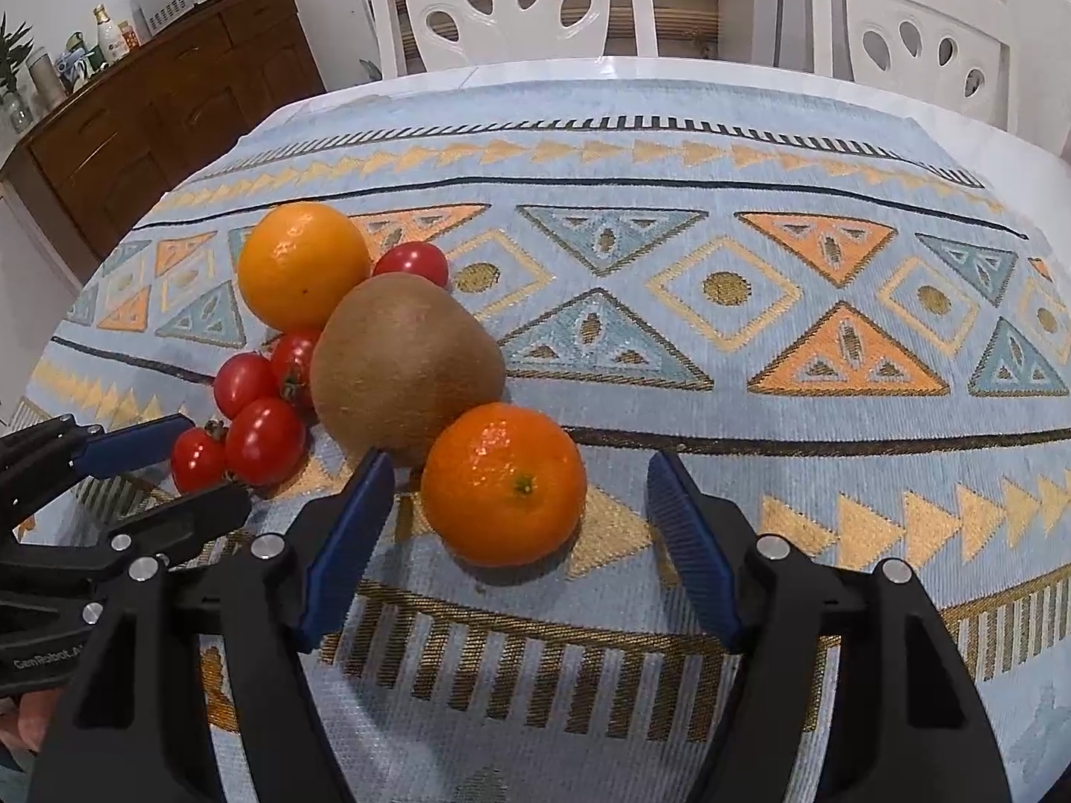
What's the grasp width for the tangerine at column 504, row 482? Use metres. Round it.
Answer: 0.04 metres.
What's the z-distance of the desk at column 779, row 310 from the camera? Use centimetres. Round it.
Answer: 15 centimetres.
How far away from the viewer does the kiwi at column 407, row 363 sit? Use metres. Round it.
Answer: 0.12 metres.
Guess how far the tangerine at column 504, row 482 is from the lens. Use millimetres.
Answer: 101 millimetres.
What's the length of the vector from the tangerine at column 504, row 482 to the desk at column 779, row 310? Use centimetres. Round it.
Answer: 12 centimetres.
